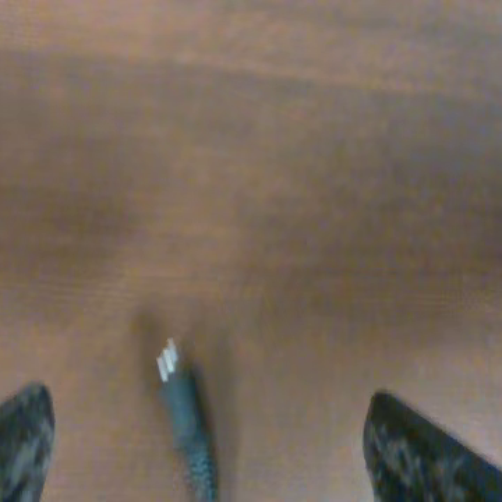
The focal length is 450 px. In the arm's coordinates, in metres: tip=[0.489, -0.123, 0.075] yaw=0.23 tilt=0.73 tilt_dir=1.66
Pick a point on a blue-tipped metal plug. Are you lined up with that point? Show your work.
Blue-tipped metal plug: at (191, 434)
Spot straight below the gripper: (188, 396)
Gap right in the image ≈ 0.002 m
Gap up in the image ≈ -0.014 m
Image right, in the arm's axes = (cos(yaw), sin(yaw)) = (cos(0.23), sin(0.23)) = (0.974, 0.228)
Image up, in the arm's axes = (-sin(yaw), cos(yaw)) = (-0.228, 0.974)
Move = gap right × image right + gap up × image up = 0.002 × (0.974, 0.228) + (-0.014) × (-0.228, 0.974) = (0.005, -0.013) m
New position = tip + move = (0.489, -0.123) + (0.005, -0.013) = (0.494, -0.136) m
Length of the move = √(0.005² + (-0.013)²) = 0.014 m
Lined up (within 0.02 m)? 0.014 < 0.02, so yes
